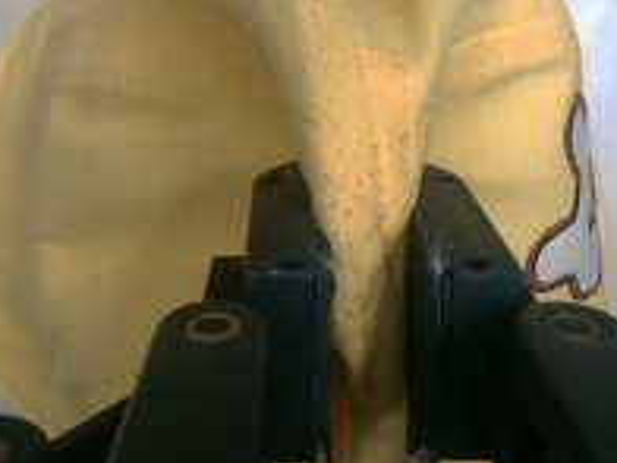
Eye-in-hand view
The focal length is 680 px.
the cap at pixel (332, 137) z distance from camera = 4 inches
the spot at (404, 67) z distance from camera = 4 inches
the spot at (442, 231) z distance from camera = 3 inches
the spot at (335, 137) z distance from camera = 4 inches
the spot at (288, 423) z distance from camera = 3 inches
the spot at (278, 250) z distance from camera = 3 inches
